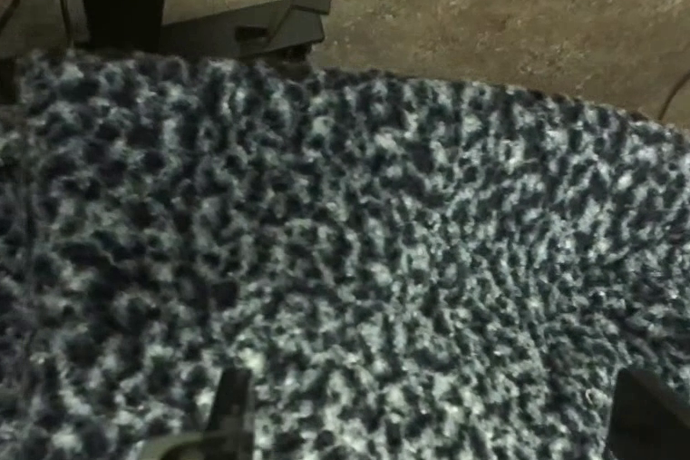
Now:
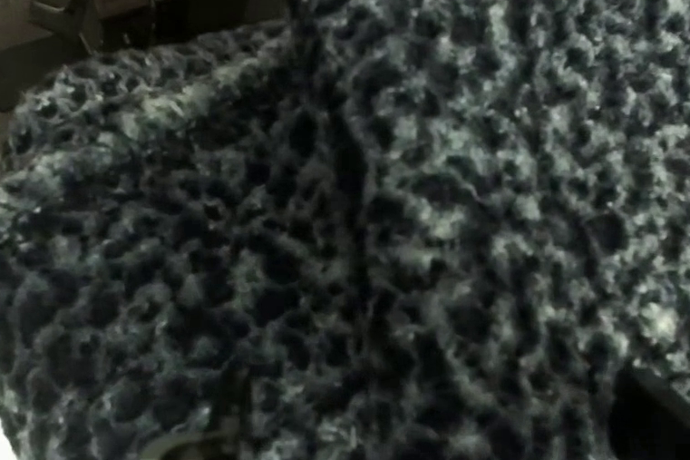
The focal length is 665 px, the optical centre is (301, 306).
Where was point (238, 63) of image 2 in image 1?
[8, 135]
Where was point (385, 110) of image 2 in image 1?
[55, 192]
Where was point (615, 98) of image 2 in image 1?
[257, 195]
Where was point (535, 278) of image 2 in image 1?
[152, 325]
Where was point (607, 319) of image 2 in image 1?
[208, 357]
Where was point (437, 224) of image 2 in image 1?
[72, 280]
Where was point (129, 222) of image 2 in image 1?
out of view
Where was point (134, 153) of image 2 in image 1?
out of view
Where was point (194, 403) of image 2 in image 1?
out of view
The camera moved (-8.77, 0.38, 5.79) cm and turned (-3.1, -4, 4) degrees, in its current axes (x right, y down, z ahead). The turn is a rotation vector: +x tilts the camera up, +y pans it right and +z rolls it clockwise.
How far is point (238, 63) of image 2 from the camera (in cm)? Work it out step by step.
Same point in image 1: (8, 135)
Lens distortion: small
With the camera's turn undone = (8, 135) rotated by (3.1, 4, -4) degrees = (46, 121)
Disparity in x = 46 - 238 = -192 px
Pixels from centre = 46 - 301 = -255 px
Depth = (focal length · move right - pixels from centre · move ahead) / disparity = (665 · (-8.77) - (-255) · 5.79) / (-192) = (-5832.05 - (-1476.45)) / (-192) = -4355.6 / (-192) = 22.7 cm
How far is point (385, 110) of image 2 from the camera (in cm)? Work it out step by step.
Same point in image 1: (55, 192)
Lens distortion: small
With the camera's turn undone = (55, 192) rotated by (3.1, 4, -4) degrees = (96, 173)
Disparity in x = 96 - 385 = -289 px
Pixels from centre = 96 - 301 = -205 px
Depth = (focal length · move right - pixels from centre · move ahead) / disparity = (665 · (-8.77) - (-205) · 5.79) / (-289) = (-5832.05 - (-1186.95)) / (-289) = -4645.1 / (-289) = 16.1 cm
